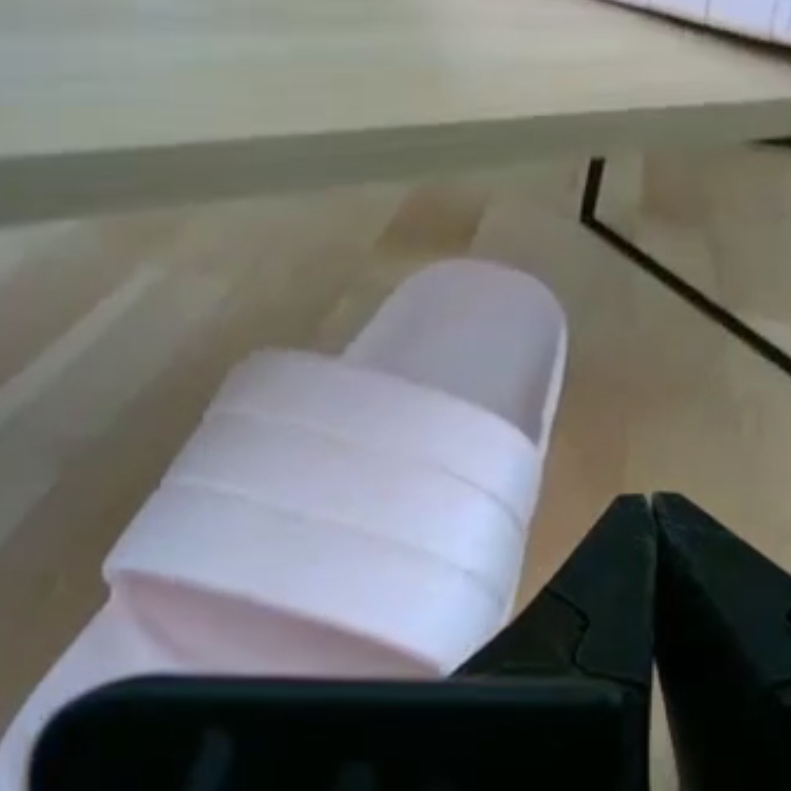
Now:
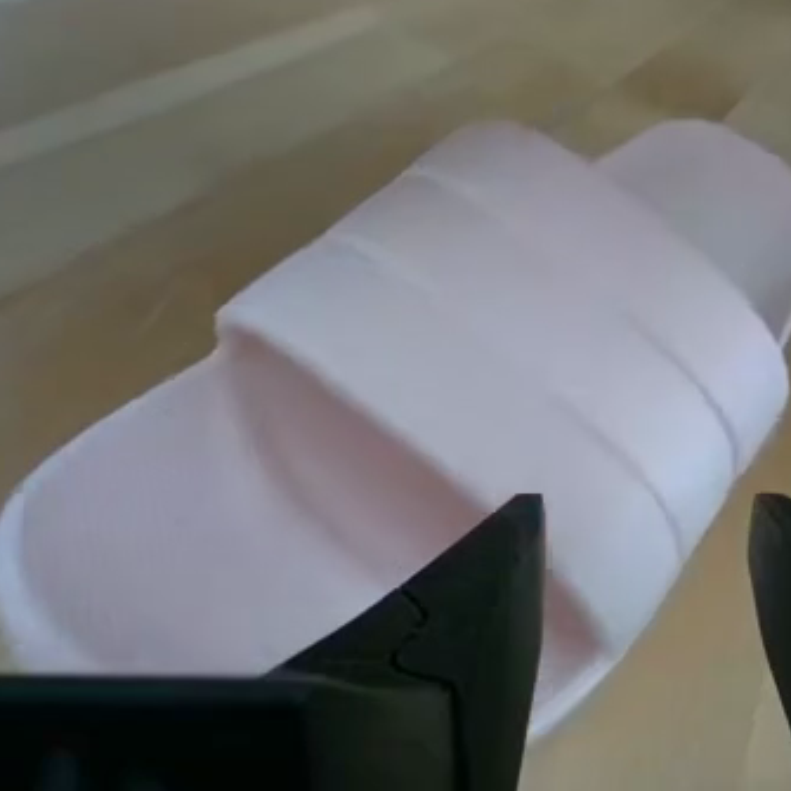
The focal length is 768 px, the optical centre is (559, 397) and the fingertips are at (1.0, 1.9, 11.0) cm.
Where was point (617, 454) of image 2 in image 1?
[423, 554]
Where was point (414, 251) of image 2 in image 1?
[237, 471]
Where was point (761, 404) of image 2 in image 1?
[520, 479]
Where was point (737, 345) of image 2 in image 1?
[490, 444]
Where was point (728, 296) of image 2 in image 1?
[473, 413]
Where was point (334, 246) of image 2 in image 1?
[179, 489]
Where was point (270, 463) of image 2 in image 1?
[176, 654]
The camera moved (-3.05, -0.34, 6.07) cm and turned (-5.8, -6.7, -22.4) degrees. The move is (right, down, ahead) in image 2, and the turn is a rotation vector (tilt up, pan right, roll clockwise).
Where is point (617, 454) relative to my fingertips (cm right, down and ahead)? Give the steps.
In image 1: (423, 554)
Lens distortion: small
Corrected for the turn = (423, 554) rotated by (5.8, 6.7, 22.4) degrees = (480, 430)
Disparity in x = 480 − 617 = -137 px
Pixels from centre = 480 − 559 = -79 px
Depth = (focal length × move right − pixels from centre × move ahead) ÷ disparity = (768 × (-3.05) − (-79) × 6.07) ÷ (-137) = (-2342.4 − (-479.53)) ÷ (-137) = -1862.87 ÷ (-137) = 13.6 cm
Right of the camera = (x − centre x) × depth ÷ focal length = (617 − 559) × 13.6 ÷ 768 = 1.0 cm
Down from the camera = (y − centre y) × depth ÷ focal length = (454 − 397) × 13.6 ÷ 768 = 1.0 cm
From the fingertips = (right, down, depth) − fingertips = (1.0, 1.0, 13.6) − (1.0, 1.9, 11.0) = (0.0, -0.9, 2.6) cm
Between the fingers? no
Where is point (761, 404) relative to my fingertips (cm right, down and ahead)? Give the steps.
In image 1: (520, 479)
Lens distortion: small
Corrected for the turn = (520, 479) rotated by (5.8, 6.7, 22.4) degrees = (595, 399)
Disparity in x = 595 − 761 = -166 px
Pixels from centre = 595 − 559 = 36 px
Depth = (focal length × move right − pixels from centre × move ahead) ÷ disparity = (768 × (-3.05) − 36 × 6.07) ÷ (-166) = (-2342.4 − 218.52) ÷ (-166) = -2560.92 ÷ (-166) = 15.4 cm
Right of the camera = (x − centre x) × depth ÷ focal length = (761 − 559) × 15.4 ÷ 768 = 4.1 cm
Down from the camera = (y − centre y) × depth ÷ focal length = (404 − 397) × 15.4 ÷ 768 = 0.1 cm
From the fingertips = (right, down, depth) − fingertips = (4.1, 0.1, 15.4) − (1.0, 1.9, 11.0) = (3.1, -1.8, 4.4) cm
Between the fingers? no
